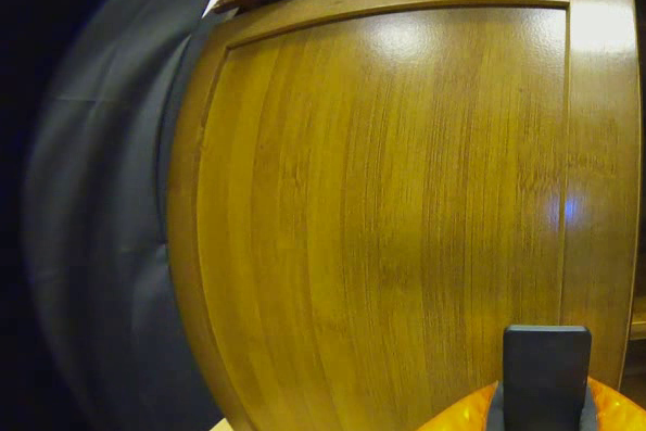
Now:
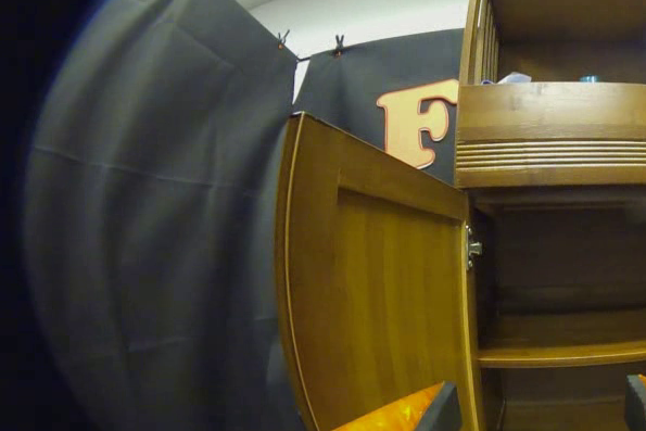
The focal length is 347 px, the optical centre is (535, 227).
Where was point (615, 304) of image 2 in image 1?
hidden
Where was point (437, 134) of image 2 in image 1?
hidden
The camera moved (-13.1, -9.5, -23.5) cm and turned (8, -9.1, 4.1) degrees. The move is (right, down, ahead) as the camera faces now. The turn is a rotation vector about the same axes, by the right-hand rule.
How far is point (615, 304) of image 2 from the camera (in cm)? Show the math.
Same point in image 1: hidden, so can't triangulate
Depth ≈ 75.5 cm
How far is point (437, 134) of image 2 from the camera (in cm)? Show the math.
Same point in image 1: hidden, so can't triangulate
Depth ≈ 98.7 cm
